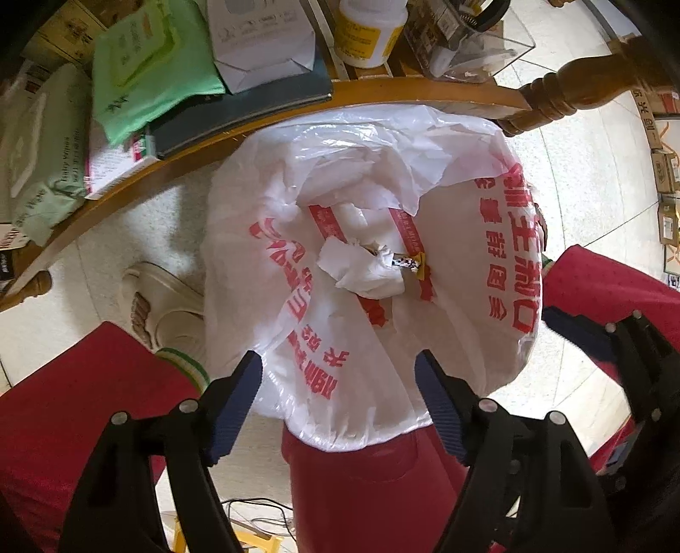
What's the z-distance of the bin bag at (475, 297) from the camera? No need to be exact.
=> 26 centimeters.
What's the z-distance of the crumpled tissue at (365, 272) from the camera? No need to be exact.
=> 34 centimeters.
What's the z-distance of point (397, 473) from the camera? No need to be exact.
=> 26 centimeters.
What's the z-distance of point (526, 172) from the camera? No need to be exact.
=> 38 centimeters.
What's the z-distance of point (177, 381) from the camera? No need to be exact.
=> 21 centimeters.
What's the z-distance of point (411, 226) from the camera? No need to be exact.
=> 34 centimeters.
